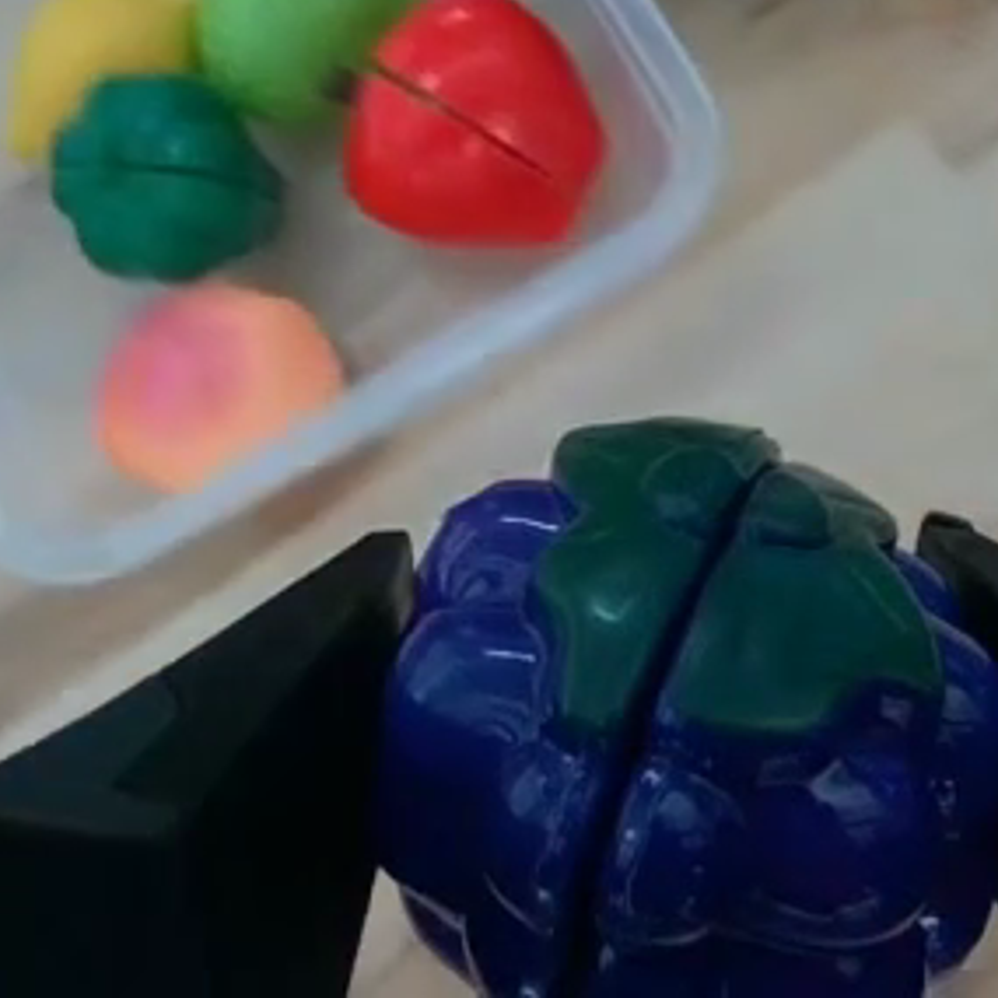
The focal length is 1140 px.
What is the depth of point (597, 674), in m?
0.07
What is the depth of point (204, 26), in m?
0.27
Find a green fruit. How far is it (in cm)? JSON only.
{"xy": [162, 176], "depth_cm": 25.0}
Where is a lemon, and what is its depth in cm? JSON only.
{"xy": [113, 22], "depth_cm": 27.6}
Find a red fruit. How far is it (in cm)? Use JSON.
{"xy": [474, 145], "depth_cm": 24.1}
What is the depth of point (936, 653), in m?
0.08
